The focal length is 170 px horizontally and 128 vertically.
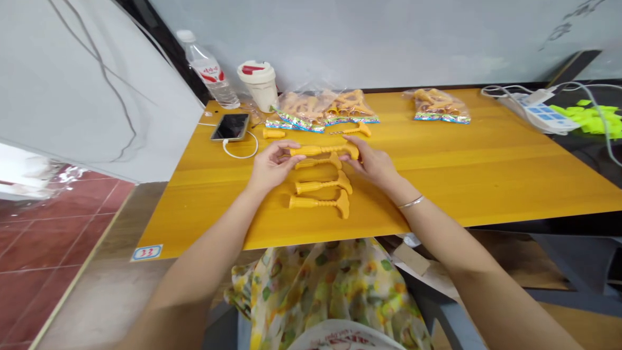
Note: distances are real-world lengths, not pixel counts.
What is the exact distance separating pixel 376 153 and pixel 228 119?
55.0 centimetres

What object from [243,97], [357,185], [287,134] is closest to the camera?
[357,185]

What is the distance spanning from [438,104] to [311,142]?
403mm

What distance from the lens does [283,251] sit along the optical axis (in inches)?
19.66

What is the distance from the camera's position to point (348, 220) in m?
0.320

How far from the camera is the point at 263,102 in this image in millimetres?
464

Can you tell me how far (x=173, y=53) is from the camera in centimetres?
42.3

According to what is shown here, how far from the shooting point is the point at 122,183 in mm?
1428

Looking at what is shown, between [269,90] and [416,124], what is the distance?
43.4 centimetres

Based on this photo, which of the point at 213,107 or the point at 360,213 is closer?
the point at 360,213

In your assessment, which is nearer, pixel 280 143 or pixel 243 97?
pixel 280 143

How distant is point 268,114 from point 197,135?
0.202 m

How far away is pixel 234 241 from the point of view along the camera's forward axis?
0.285 m

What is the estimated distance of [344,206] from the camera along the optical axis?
32.8 cm

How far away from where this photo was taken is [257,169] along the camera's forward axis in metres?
0.291

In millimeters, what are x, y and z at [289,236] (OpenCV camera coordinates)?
(-36, 146, 312)

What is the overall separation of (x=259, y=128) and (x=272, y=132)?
70 millimetres

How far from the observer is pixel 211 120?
49.3 cm

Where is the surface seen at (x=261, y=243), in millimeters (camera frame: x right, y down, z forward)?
(-87, 160, 313)

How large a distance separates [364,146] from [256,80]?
0.345 metres

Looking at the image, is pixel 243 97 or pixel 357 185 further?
pixel 243 97

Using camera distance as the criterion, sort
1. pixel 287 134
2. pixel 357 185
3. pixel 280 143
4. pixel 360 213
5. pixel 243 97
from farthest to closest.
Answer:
pixel 243 97 > pixel 287 134 > pixel 357 185 > pixel 360 213 > pixel 280 143

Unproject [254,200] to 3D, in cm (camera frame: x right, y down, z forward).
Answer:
(-9.5, 5.7, 29.6)
